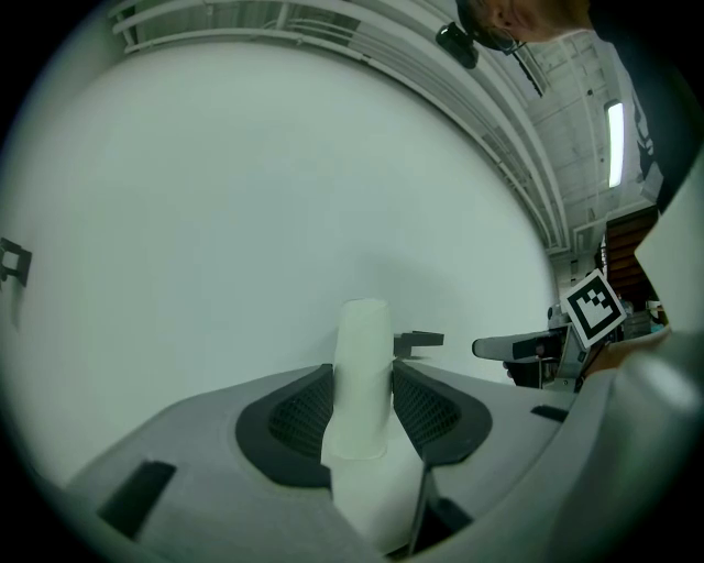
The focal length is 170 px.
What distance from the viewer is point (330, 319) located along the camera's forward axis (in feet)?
0.94

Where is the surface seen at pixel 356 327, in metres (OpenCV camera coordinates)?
(0.001, 0.032, 0.113)

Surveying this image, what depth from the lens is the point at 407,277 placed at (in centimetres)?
37.1

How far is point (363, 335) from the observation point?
0.11 m

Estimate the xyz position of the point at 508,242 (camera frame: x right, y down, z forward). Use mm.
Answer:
(938, -237, 795)

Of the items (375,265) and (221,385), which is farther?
(375,265)

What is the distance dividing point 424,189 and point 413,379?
546 millimetres

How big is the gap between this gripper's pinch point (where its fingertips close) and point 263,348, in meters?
0.21

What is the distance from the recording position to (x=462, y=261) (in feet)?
1.59

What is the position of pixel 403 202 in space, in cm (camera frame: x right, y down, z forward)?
(12.6, -20.9, 41.1)

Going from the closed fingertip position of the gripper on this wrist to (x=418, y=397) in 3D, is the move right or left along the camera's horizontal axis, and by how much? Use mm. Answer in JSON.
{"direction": "right", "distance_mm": 29}

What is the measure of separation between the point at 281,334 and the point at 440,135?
116.8 cm

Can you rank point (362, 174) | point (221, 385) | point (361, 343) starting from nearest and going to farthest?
1. point (361, 343)
2. point (221, 385)
3. point (362, 174)

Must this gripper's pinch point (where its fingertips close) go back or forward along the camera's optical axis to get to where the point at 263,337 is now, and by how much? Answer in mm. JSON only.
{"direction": "forward", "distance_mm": 128}

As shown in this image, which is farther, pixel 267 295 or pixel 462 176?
pixel 462 176

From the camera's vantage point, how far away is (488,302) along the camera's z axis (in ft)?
1.75

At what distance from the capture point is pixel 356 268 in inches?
12.72

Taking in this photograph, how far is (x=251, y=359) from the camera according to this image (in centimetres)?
22.3

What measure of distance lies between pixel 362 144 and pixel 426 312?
49.2 cm

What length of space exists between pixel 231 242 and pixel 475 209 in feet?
2.93

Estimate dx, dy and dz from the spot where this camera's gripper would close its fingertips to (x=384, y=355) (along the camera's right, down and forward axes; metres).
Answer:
(0.012, 0.000, 0.001)

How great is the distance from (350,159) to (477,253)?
1.814 ft

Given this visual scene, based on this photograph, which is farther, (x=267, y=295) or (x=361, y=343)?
(x=267, y=295)

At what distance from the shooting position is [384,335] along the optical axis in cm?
11.4

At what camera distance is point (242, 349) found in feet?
0.72

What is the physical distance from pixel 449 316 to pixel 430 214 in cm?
29.7

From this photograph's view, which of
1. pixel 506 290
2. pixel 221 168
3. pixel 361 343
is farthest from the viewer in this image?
pixel 506 290
